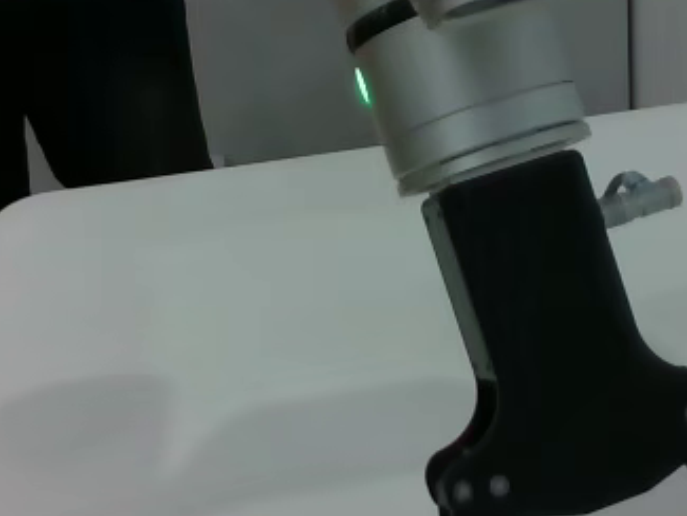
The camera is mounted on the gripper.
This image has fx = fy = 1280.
Query: Which is farther out, the spot at pixel column 425, row 430 or the spot at pixel column 561, row 225? Tell me briefly.
Result: It would be the spot at pixel column 425, row 430.
Query: Which is farther out, the spot at pixel column 305, row 187 or the spot at pixel column 436, row 413? Tell me briefly.
Result: It would be the spot at pixel column 305, row 187.
Query: Which is farther out, the spot at pixel column 457, row 493 or the spot at pixel column 592, row 70? Tell me briefly.
Result: It would be the spot at pixel column 592, row 70.
Query: depth from camera for the spot at pixel column 159, row 83
Tell me briefly.
Result: It's roughly 122 cm from the lens.
Query: Any idea how far the spot at pixel column 436, row 413 is from the spot at pixel column 592, row 70? Tell me briefly.
Result: About 130 cm apart.
